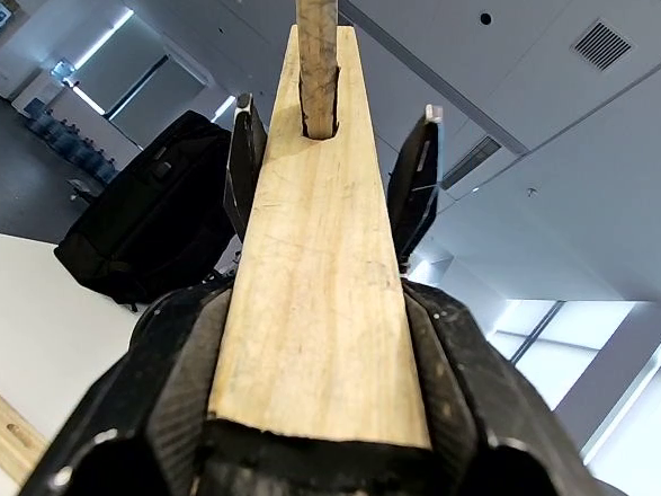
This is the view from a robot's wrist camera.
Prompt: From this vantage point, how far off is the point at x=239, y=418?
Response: 6.1 centimeters

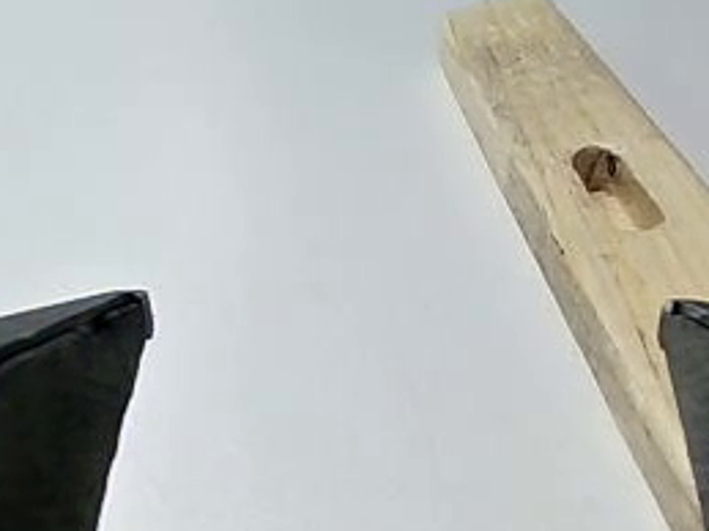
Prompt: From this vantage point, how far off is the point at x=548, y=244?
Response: 17.5 centimeters

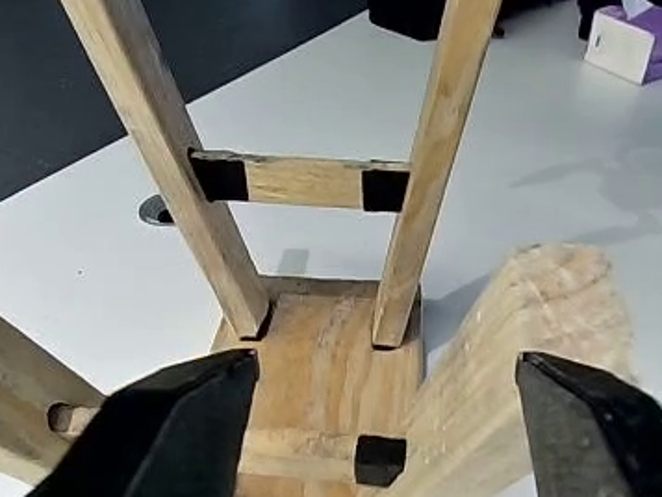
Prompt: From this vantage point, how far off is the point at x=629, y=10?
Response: 70.0 centimeters

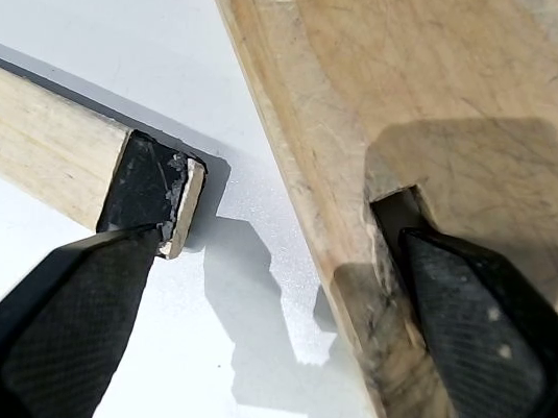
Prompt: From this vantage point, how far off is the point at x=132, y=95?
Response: 13.4 centimeters

